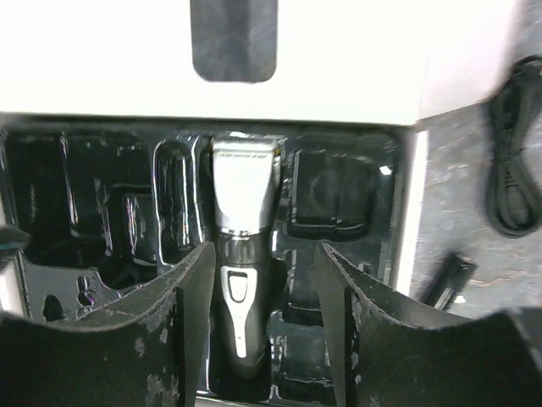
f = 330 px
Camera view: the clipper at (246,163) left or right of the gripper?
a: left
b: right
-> a: left
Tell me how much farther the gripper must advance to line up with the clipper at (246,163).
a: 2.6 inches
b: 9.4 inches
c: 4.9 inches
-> a: 2.6 inches
